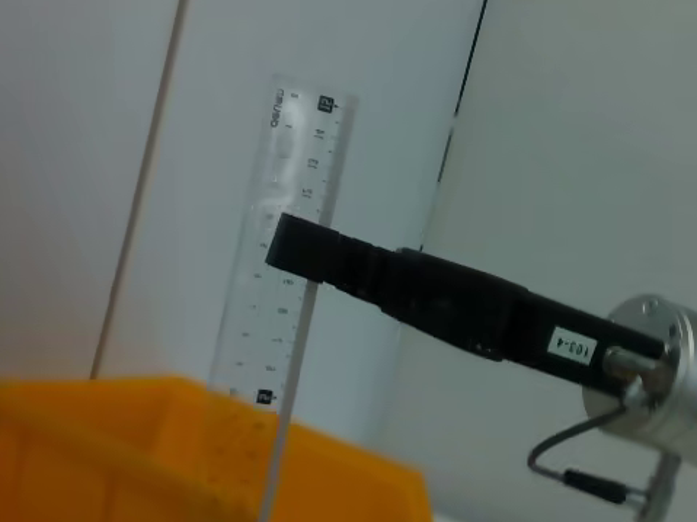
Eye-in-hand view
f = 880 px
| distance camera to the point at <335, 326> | 73.7cm |
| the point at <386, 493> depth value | 46.6cm |
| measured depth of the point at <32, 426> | 42.8cm |
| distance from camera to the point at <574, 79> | 78.5cm |
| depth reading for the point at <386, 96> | 71.3cm |
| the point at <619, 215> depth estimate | 76.2cm |
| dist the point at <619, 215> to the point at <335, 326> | 26.4cm |
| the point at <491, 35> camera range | 82.0cm |
